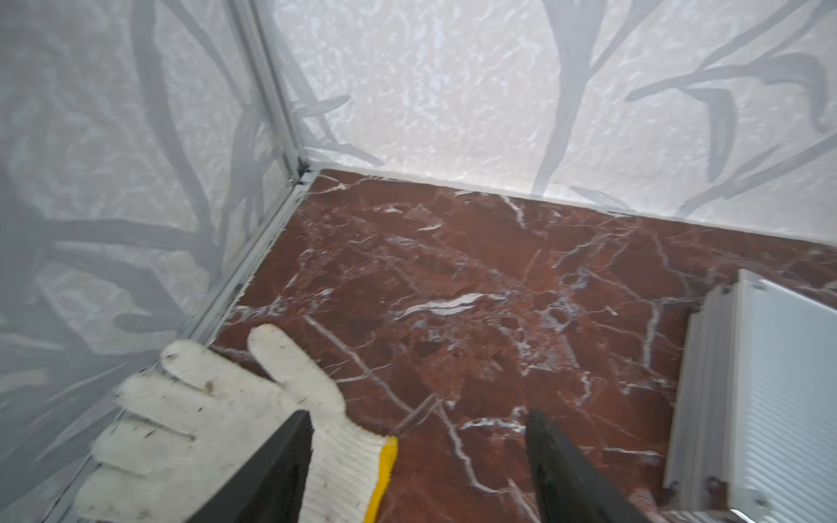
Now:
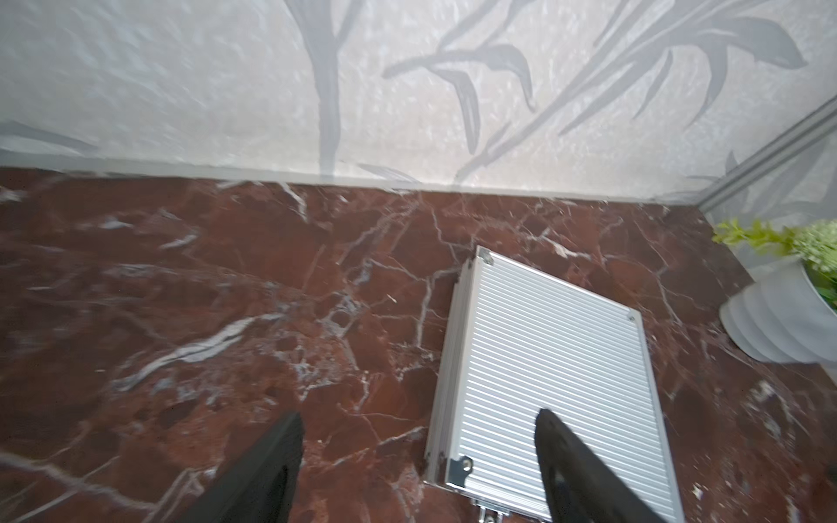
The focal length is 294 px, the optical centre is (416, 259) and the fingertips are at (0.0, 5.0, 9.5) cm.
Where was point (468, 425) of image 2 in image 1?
[757, 458]
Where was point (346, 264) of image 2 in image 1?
[562, 269]
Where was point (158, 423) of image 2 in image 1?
[415, 351]
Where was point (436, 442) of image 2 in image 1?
[692, 469]
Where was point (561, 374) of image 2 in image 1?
out of view
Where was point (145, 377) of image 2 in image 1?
[408, 315]
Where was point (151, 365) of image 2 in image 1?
[412, 308]
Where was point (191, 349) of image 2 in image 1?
[437, 305]
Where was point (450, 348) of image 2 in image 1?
[701, 377]
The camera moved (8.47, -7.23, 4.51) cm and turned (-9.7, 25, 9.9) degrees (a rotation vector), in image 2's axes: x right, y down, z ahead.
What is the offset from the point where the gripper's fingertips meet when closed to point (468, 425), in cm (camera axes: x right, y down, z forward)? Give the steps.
Same point in image 1: (757, 458)
Lens distortion: small
Without the rotation = (757, 458) rotated by (9.7, -25, -9.9) degrees = (552, 318)
Parallax in y = 318 - 425 = -107 px
Pixels from centre = 318 - 259 = 59 px
Depth = (focal length * move down - pixels from centre * move ahead) / parallax = (294 * (-7.23) - 59 * 4.51) / (-107) = (-2125.62 - 266.09) / (-107) = -2391.71 / (-107) = 22.4 cm
Right of the camera ~ 4.0 cm
Down from the camera ~ 11.8 cm
Offset = (right, down, depth) - fingertips = (4.0, 11.8, 22.4) - (0.0, 5.0, 9.5) = (4.0, 6.8, 12.9) cm
Is that point where the fingertips would close? no
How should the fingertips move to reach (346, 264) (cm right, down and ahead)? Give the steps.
Same point in image 1: (562, 269)
Lens distortion: small
Without the rotation = (562, 269) rotated by (9.7, -25, -9.9) degrees = (420, 208)
Parallax in x = 420 - 346 = 74 px
Pixels from centre = 420 - 416 = 4 px
Depth = (focal length * move right - pixels from centre * move ahead) / parallax = (294 * 8.47 - 4 * 4.51) / 74 = (2490.18 - 18.04) / 74 = 2472.14 / 74 = 33.4 cm
Right of the camera = (x - centre x) * depth / focal length = (346 - 416) * 33.4 / 294 = -8.0 cm
Down from the camera = (y - centre y) * depth / focal length = (264 - 259) * 33.4 / 294 = 0.6 cm
Offset = (right, down, depth) - fingertips = (-8.0, 0.6, 33.4) - (0.0, 5.0, 9.5) = (-8.0, -4.4, 23.9) cm
Is that point where the fingertips would close? no
